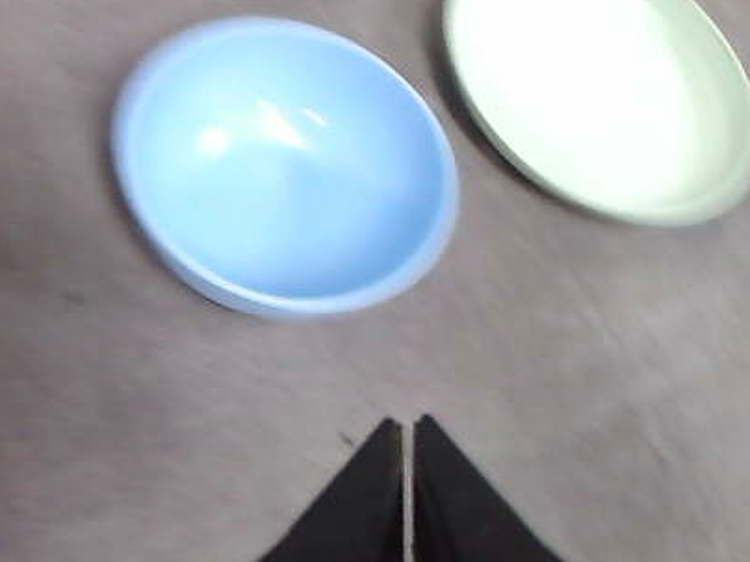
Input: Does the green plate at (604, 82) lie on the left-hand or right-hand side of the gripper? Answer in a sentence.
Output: To bring the tool in line with the green plate at (604, 82), nudge it right.
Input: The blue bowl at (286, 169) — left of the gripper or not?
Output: yes
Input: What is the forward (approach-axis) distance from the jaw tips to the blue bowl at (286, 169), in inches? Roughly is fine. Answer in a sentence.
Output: The along-axis distance from the fingertips to the blue bowl at (286, 169) works out to 11 inches.
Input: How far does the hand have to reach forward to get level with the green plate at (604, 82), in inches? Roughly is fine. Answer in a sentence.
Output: Projected onto the approach axis, the distance from the fingertips to the green plate at (604, 82) comes to 16 inches.
